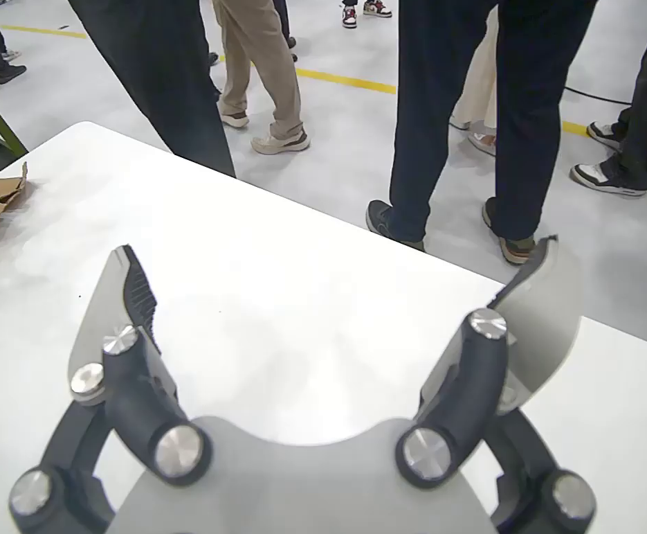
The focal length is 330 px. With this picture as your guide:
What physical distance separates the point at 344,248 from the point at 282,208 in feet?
0.354

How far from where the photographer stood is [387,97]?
170.8 centimetres

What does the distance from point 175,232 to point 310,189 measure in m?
0.947

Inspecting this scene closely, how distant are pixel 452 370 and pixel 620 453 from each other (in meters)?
0.308

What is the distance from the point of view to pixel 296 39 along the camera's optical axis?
2.260 m

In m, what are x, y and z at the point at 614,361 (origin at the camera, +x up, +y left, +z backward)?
(-0.088, -0.267, -0.300)

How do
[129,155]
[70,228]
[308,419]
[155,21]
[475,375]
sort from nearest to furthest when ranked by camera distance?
[475,375] → [308,419] → [70,228] → [129,155] → [155,21]

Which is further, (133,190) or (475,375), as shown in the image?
(133,190)

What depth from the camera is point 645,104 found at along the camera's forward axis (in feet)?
3.115

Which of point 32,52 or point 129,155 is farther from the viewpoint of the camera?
point 32,52

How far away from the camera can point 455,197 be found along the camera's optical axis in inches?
49.32

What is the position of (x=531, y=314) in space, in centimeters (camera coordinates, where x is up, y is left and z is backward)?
(-1.1, -4.8, -7.7)

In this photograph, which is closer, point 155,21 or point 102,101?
point 155,21

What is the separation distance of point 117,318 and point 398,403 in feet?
0.876

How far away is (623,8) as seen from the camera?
7.751 feet

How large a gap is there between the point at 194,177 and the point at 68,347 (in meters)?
0.274

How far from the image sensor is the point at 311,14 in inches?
101.20

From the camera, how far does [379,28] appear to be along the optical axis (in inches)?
91.15

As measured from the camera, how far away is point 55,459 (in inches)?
2.70

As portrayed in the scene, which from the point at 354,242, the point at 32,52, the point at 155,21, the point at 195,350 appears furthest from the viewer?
the point at 32,52

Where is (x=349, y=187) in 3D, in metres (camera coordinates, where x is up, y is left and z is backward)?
(0.329, -0.102, -1.323)

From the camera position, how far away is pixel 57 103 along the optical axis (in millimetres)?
1867

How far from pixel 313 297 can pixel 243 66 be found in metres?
1.401
